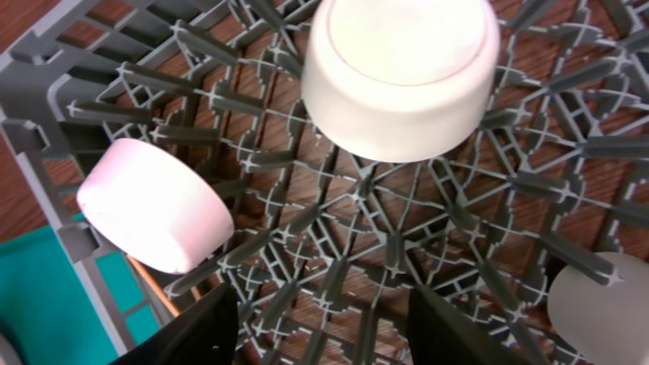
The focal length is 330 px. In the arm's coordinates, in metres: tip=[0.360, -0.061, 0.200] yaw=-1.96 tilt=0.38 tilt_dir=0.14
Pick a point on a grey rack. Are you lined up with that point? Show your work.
Grey rack: at (316, 243)
Where the gripper would land: (367, 200)
Gap right in the picture ≈ -0.043 m
Gap up in the picture ≈ -0.040 m
Picture right, in the arm's axes = (cos(yaw), sin(yaw)) = (cos(-1.96), sin(-1.96)) = (-0.379, -0.925)
Picture up, in the arm's axes = (-sin(yaw), cos(yaw)) = (0.925, -0.379)
Move = gap right * picture right + gap up * picture up = -0.043 * (-0.379, -0.925) + (-0.040) * (0.925, -0.379) = (-0.021, 0.055) m
Goal = tip + move = (0.360, -0.061) + (-0.021, 0.055) = (0.339, -0.006) m
Distance to move = sqrt((-0.021)^2 + 0.055^2) = 0.059 m
Lined up (within 0.02 m)? 0.059 >= 0.02, so no
